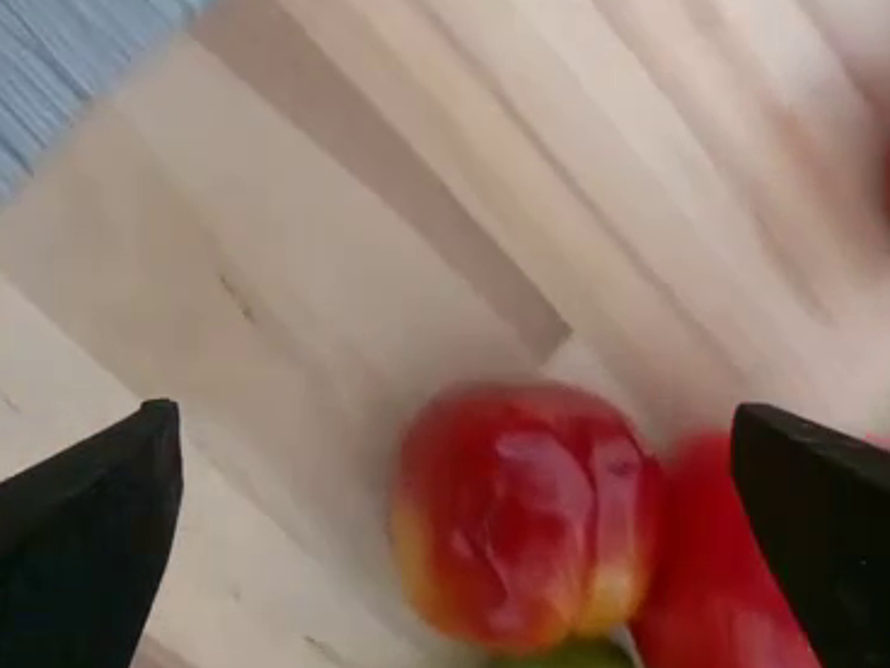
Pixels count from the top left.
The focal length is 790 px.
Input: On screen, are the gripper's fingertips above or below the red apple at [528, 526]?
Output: above
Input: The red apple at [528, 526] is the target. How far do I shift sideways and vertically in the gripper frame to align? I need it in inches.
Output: right by 0.6, then down by 1.7
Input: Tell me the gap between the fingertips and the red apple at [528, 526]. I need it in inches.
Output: 2.4
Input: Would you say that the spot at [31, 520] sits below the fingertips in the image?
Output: yes
